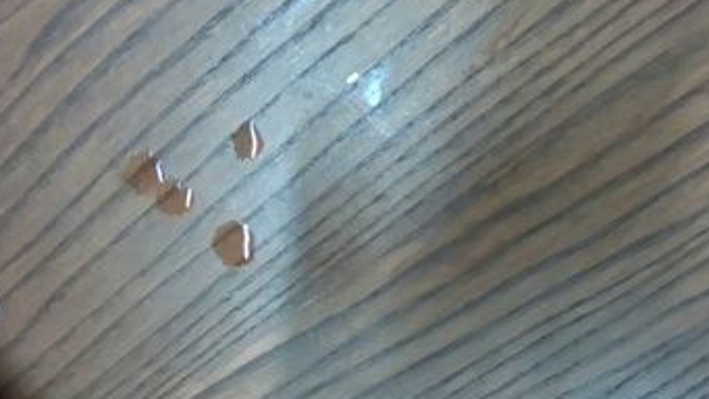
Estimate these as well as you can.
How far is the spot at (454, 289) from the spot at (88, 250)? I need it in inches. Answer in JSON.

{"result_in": 4.5}

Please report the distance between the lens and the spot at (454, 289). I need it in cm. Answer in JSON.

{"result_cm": 20.1}

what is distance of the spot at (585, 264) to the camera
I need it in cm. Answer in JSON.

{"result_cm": 19.5}

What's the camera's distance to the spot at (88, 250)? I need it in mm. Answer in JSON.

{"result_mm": 214}

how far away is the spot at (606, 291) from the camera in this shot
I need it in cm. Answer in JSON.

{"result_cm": 19.5}

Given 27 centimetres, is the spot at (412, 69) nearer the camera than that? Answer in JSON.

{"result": true}

